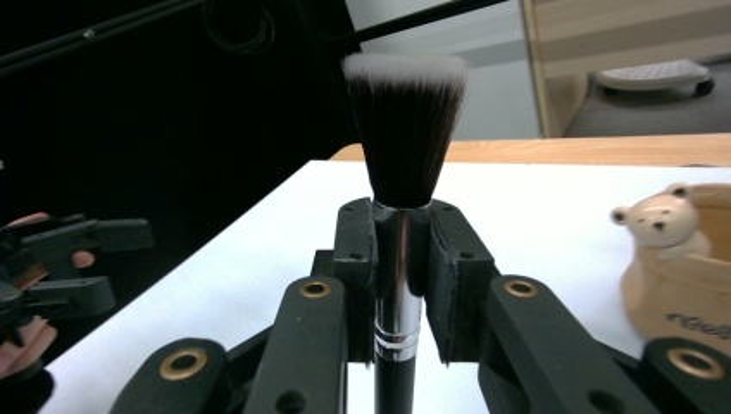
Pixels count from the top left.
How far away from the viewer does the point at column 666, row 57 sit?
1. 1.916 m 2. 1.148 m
2
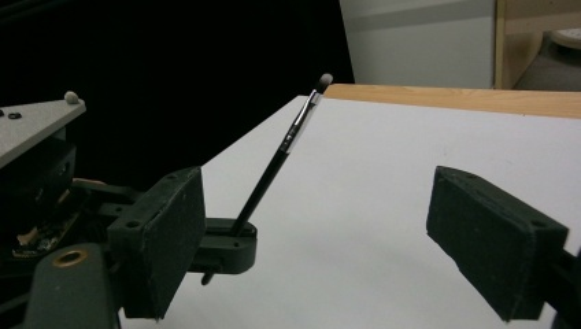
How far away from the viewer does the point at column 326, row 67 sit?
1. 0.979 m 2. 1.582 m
2
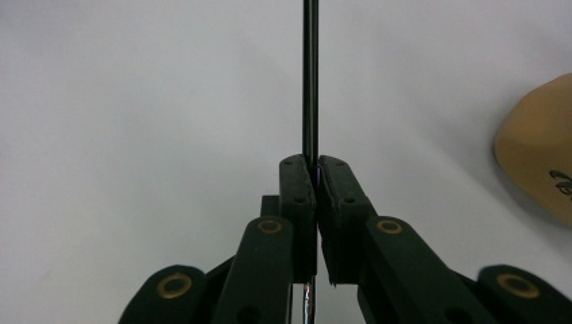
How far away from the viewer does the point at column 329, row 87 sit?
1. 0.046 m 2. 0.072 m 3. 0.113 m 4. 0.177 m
4
